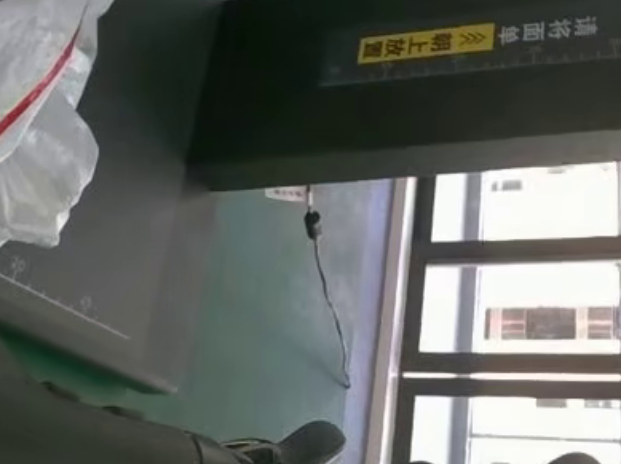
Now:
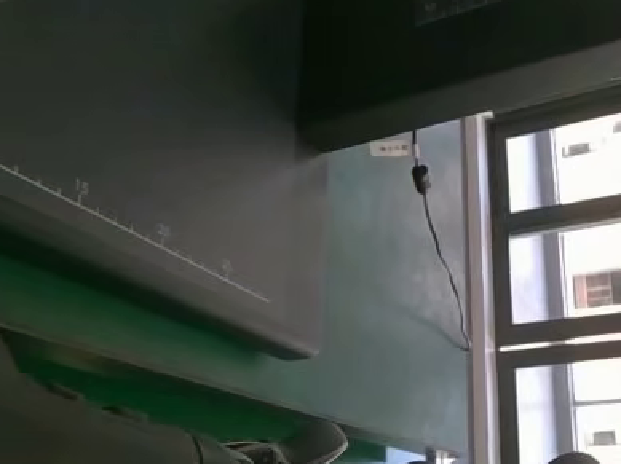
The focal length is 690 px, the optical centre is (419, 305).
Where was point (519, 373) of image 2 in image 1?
[419, 401]
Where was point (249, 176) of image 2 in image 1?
[127, 212]
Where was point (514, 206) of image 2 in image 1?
[436, 236]
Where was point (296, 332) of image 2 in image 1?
[159, 369]
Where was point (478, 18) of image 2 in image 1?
[375, 91]
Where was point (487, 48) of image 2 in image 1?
[380, 122]
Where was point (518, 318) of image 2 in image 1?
[425, 346]
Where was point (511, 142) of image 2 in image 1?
[446, 171]
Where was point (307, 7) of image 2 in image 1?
[217, 47]
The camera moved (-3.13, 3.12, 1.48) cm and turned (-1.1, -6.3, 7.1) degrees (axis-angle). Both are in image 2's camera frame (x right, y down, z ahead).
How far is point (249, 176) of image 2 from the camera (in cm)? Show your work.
In image 1: (127, 212)
Lens distortion: small
With the camera's turn undone = (127, 212) rotated by (1.1, 6.3, -7.1) degrees = (203, 233)
Disparity in y = 233 - 176 = 57 px
Pixels from centre = 233 - 305 = -72 px
Depth = (focal length * move down - pixels from centre * move ahead) / disparity = (690 * 3.12 - (-72) * 1.48) / 57 = (2152.8 - (-106.56)) / 57 = 2259.36 / 57 = 39.6 cm
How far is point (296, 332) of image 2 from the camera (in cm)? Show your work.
In image 1: (159, 369)
Lens distortion: small
With the camera's turn undone = (159, 369) rotated by (1.1, 6.3, -7.1) degrees = (251, 380)
Disparity in y = 380 - 332 = 48 px
Pixels from centre = 380 - 305 = 75 px
Depth = (focal length * move down - pixels from centre * move ahead) / disparity = (690 * 3.12 - 75 * 1.48) / 48 = (2152.8 - 111) / 48 = 2041.8 / 48 = 42.5 cm
